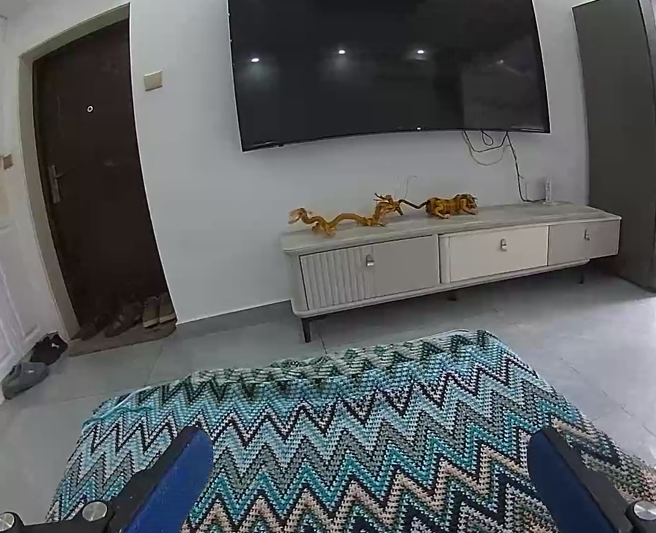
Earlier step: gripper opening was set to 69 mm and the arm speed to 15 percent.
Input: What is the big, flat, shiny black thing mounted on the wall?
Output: A television
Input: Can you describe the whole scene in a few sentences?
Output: This is a room with white walls, a grey tiled floor and a dark door on the left with shoes beside it. A large screen hangs above a low cabinet that has golden animal figures on top. In front, a cloth with a colourful zigzag pattern is spread between two dark gripper parts.
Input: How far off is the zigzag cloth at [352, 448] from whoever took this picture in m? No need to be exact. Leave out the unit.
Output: 0.3
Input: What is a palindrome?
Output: A palindrome is a word or phrase that reads the same forwards and backwards, such as "level".
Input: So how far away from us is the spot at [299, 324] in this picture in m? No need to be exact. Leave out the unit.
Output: 1.8
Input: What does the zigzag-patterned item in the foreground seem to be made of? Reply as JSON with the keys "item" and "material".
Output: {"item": "zigzag-patterned cloth", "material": "knitted or woven yarn"}
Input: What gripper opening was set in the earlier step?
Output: 69 mm
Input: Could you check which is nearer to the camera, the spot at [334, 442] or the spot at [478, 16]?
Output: spot at [334, 442]
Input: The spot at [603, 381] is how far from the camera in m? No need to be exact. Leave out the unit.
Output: 1.0
